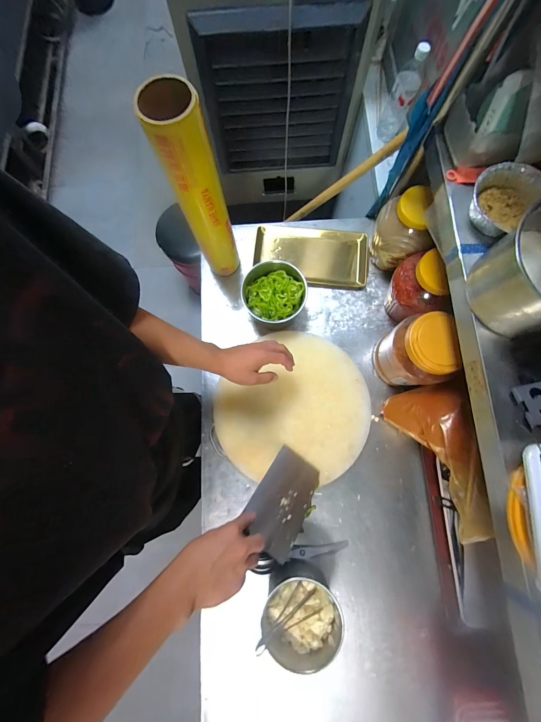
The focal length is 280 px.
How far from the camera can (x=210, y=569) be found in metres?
0.368

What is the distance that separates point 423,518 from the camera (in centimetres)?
62.9

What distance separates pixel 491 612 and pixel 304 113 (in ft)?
5.227

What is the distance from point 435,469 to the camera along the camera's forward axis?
640 mm

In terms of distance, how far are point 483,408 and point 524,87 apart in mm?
502

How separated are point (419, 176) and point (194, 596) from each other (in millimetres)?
905

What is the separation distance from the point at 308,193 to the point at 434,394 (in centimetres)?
124.9

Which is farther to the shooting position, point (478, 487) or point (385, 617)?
point (385, 617)

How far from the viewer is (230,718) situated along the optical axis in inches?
22.92

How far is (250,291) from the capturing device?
69.0 centimetres

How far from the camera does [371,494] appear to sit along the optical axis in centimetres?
65.0

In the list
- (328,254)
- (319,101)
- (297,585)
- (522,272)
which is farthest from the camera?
(319,101)

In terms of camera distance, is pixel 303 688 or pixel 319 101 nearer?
pixel 303 688

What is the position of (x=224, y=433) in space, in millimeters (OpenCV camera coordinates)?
(-109, 169, 656)

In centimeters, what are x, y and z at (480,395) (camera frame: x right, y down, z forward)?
(32.6, 5.3, 43.1)

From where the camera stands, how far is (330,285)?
763 mm

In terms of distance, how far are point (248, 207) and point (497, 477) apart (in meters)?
1.521

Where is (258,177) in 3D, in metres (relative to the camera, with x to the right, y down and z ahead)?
(-0.057, -0.871, 1.315)

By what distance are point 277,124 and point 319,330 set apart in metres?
0.953

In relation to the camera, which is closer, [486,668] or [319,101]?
[486,668]

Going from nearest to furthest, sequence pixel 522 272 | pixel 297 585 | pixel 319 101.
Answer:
pixel 522 272
pixel 297 585
pixel 319 101

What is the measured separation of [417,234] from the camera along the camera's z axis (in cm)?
64.0

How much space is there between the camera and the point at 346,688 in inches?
22.49
